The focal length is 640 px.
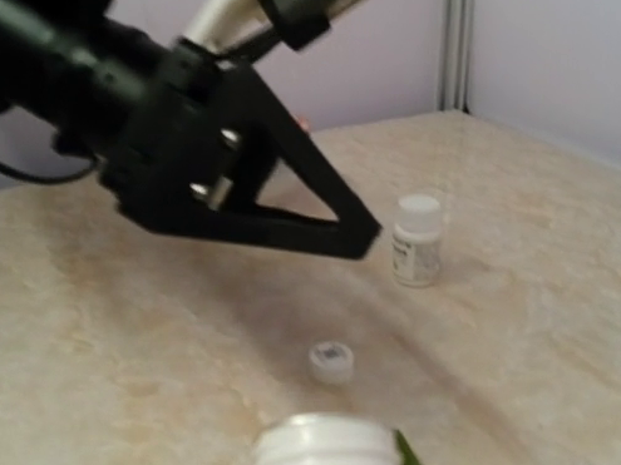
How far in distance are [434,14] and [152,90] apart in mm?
755

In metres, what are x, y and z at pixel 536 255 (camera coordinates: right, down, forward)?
(0.179, 0.018, 0.492)

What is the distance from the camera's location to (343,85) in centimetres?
85.7

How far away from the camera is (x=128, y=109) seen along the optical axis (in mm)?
252

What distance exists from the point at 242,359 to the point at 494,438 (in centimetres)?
15.2

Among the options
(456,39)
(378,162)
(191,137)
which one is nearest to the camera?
(191,137)

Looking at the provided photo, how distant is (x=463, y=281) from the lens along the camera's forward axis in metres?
0.457

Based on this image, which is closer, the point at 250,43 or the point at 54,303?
the point at 250,43

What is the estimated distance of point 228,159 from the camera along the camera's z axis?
0.216m

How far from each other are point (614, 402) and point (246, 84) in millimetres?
268

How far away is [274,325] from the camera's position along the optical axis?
1.342ft

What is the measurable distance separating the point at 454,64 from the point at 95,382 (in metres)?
0.738

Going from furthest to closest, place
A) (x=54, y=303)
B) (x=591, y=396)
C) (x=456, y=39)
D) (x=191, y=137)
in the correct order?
1. (x=456, y=39)
2. (x=54, y=303)
3. (x=591, y=396)
4. (x=191, y=137)

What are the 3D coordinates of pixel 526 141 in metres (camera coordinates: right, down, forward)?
(0.268, -0.114, 0.767)

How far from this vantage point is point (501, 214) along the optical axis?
1.851ft

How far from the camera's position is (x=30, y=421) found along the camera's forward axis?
322 millimetres

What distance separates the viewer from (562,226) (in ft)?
1.777

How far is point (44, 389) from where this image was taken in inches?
13.65

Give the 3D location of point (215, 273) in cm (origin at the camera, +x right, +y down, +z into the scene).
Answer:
(-7.1, 3.1, 47.1)

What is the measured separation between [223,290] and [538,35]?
22.55 inches

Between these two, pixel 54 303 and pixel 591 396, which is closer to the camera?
pixel 591 396

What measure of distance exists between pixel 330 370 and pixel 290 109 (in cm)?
53.9
